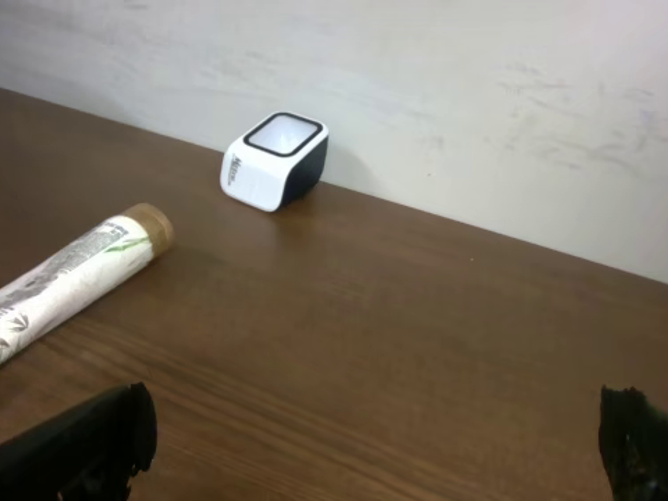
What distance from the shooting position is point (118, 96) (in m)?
0.71

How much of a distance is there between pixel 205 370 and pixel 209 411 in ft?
0.12

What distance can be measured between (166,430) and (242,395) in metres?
0.05

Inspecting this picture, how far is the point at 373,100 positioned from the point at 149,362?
16.31 inches

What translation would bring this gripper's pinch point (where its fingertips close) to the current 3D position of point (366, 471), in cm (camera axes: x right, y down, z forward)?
(1.3, 9.7, 17.4)

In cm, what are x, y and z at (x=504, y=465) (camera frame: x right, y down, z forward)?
(11.1, 13.9, 28.5)

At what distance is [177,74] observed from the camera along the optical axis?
65.9 cm

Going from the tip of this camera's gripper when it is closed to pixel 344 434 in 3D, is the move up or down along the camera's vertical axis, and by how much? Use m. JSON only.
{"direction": "down", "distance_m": 0.083}

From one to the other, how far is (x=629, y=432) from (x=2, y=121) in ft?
2.62

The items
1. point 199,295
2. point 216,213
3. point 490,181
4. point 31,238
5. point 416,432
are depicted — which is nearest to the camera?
point 416,432

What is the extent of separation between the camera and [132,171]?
57.8 centimetres

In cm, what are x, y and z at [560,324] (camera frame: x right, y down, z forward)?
(22.4, 7.4, 43.2)

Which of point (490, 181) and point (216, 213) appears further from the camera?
point (490, 181)

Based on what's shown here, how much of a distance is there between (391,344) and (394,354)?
0.01 metres

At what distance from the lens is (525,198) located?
0.56 m

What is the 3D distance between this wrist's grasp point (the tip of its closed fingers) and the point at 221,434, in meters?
0.21

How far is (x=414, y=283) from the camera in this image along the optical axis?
1.500ft

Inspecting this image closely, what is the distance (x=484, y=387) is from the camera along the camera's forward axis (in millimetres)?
342

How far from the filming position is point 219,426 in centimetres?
28.2

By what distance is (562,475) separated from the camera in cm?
28.3

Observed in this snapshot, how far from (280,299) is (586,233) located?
40.7 centimetres

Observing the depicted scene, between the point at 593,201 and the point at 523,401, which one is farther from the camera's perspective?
the point at 593,201

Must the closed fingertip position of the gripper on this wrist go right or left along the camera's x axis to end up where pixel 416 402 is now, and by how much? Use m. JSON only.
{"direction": "right", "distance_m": 0.053}

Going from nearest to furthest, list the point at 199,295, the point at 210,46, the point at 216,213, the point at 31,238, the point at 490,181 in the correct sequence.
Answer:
1. the point at 199,295
2. the point at 31,238
3. the point at 216,213
4. the point at 490,181
5. the point at 210,46

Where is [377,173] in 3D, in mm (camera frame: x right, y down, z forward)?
(61, -106, 620)

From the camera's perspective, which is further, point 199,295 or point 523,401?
point 199,295

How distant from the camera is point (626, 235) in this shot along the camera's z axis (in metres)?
0.54
